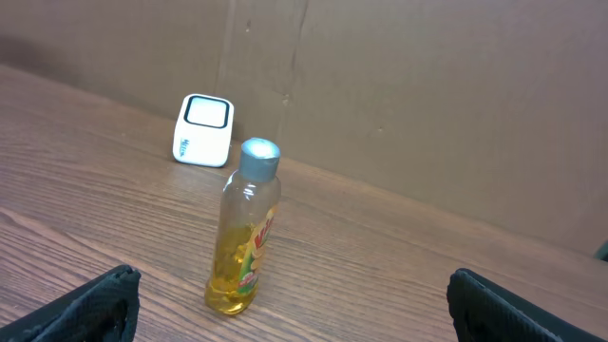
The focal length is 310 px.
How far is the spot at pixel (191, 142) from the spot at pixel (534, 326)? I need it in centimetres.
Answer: 50.0
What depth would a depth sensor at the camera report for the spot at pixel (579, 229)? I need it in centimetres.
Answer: 57.8
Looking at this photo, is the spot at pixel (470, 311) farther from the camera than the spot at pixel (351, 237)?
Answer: No.
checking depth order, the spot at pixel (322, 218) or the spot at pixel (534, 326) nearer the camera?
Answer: spot at pixel (534, 326)
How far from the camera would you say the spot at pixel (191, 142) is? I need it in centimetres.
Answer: 50.2
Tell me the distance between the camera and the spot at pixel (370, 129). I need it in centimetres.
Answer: 59.5
